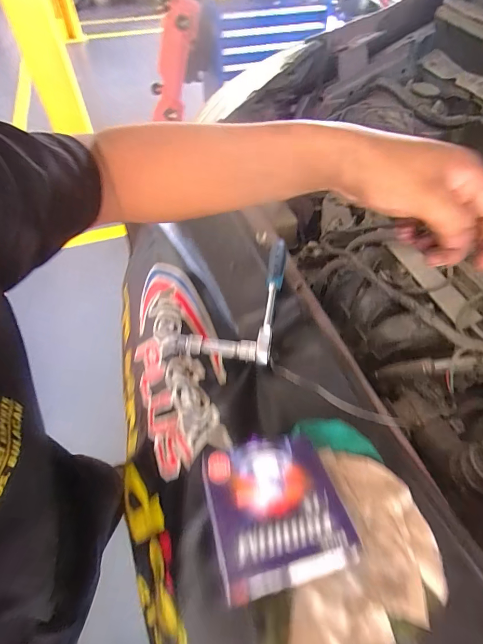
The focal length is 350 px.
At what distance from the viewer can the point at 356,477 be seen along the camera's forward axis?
32.0 cm

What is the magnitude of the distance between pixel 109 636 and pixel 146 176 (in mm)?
1328

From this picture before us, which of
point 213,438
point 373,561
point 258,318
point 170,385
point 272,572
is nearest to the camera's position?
point 272,572

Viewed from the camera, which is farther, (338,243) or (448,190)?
(338,243)

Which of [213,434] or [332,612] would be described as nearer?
[332,612]

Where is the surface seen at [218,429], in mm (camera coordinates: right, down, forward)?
(-22, 105, 346)

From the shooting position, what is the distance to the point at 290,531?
267 millimetres

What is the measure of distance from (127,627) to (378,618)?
1148mm

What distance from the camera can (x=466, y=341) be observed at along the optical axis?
0.455 m

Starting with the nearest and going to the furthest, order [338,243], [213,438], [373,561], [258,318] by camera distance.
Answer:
[373,561] → [213,438] → [258,318] → [338,243]

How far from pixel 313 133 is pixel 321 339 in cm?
22.5

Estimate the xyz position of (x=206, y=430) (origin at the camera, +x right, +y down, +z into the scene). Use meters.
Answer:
(-0.034, 0.106, 0.344)

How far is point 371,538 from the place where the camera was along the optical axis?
29.2 centimetres

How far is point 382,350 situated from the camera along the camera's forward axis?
1.730 feet

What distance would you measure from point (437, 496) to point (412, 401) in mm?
206

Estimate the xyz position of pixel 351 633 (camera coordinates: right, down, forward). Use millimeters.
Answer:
(80, 227, 258)

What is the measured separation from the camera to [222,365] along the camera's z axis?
40.5 centimetres

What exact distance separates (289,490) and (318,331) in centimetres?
18.8

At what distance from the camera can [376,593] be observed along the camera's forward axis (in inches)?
10.67

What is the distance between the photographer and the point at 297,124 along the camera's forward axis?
0.269 metres

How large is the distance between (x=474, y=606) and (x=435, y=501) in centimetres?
7.7

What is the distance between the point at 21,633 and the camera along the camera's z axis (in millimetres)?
308

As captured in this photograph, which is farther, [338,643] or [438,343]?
[438,343]
